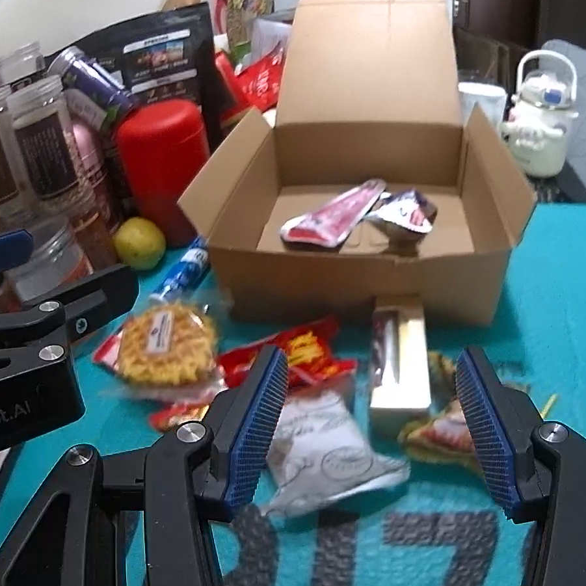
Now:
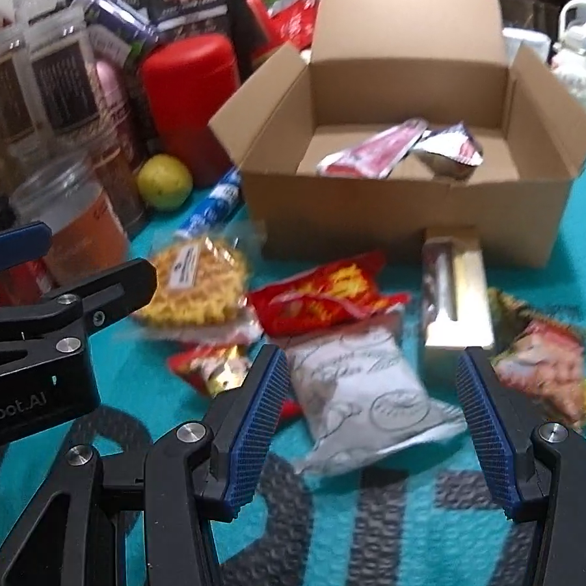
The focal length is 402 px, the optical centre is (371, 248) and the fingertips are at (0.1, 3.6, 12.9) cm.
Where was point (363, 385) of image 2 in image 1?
[315, 442]
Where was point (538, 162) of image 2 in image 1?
[485, 226]
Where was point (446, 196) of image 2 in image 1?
[392, 269]
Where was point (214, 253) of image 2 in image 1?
[186, 319]
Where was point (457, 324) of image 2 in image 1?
[399, 386]
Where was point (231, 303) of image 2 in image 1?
[203, 366]
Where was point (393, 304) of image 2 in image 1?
[343, 370]
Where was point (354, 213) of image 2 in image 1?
[310, 282]
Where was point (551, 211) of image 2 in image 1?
[493, 276]
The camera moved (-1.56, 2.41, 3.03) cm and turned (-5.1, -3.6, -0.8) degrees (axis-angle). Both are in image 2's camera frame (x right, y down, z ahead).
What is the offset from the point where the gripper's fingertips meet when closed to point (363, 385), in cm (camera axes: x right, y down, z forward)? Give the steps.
In image 1: (315, 442)
Lens distortion: too large to triangulate
Depth ≈ 18.3 cm
Right of the camera ≈ -0.4 cm
Down from the camera ≈ 6.5 cm
From the fingertips = (right, down, depth) − fingertips = (-0.4, 6.5, 18.3) − (0.1, 3.6, 12.9) = (-0.5, 2.9, 5.4) cm
Would closing now pinch that exact spot? no
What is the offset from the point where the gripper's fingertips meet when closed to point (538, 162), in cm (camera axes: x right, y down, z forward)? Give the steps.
In image 1: (485, 226)
Lens distortion: too large to triangulate
Depth ≈ 32.6 cm
Right of the camera ≈ 14.7 cm
Down from the camera ≈ -7.6 cm
From the fingertips = (right, down, depth) − fingertips = (14.7, -7.6, 32.6) − (0.1, 3.6, 12.9) = (14.6, -11.2, 19.7) cm
Would closing now pinch that exact spot? no
